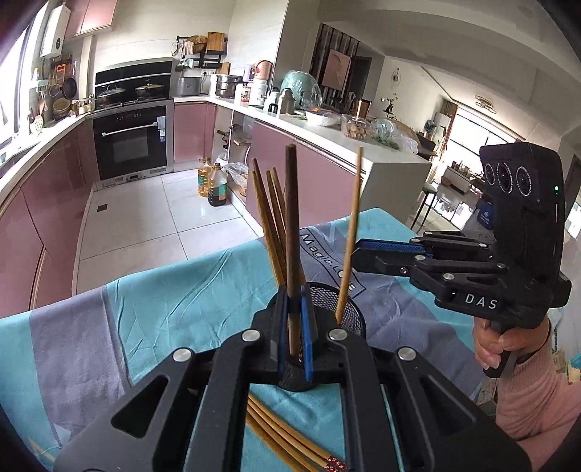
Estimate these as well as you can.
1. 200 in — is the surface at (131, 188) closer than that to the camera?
Yes.
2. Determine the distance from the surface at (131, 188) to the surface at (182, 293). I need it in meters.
The distance is about 2.063 m.
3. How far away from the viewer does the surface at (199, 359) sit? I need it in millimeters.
69 mm, roughly.
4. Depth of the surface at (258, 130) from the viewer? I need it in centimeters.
I'd say 119.1 cm.
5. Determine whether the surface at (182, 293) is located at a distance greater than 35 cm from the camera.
No.
